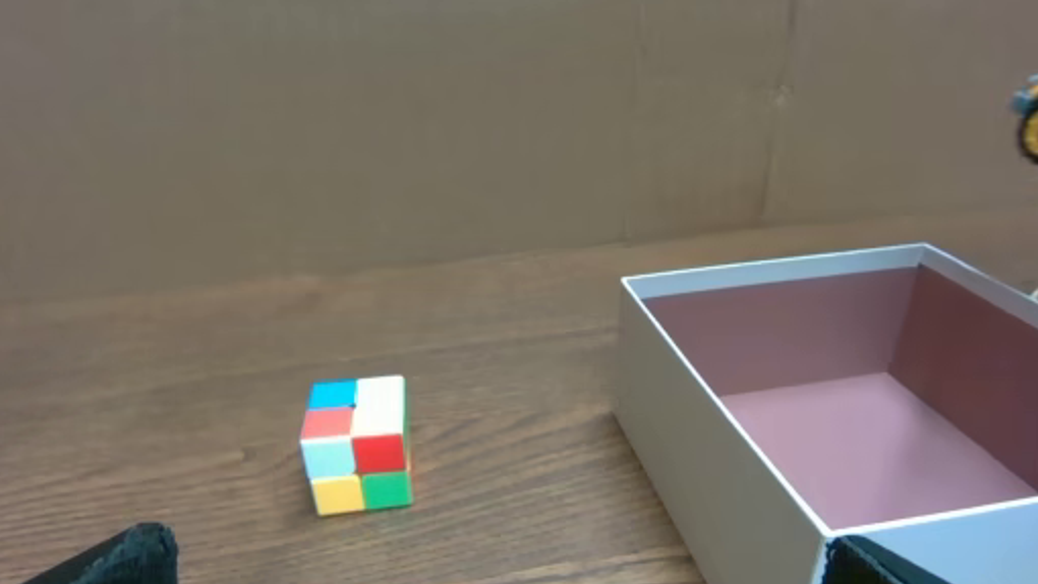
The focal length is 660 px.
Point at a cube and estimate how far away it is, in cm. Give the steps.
Pixel: (353, 424)
Opposite edges: (350, 379), (359, 509)
Size in the image = sqrt((359 - 350)^2 + (509 - 379)^2) = 130 px
True size ≈ 6.7 cm
Distance from the camera = focal length * true size / size in the image = 660 * 6.7 / 130 = 34.0 cm
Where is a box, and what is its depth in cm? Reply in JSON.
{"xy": [863, 395], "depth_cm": 41.1}
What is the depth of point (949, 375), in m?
0.380
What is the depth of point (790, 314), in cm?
39.2
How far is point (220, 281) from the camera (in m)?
0.591
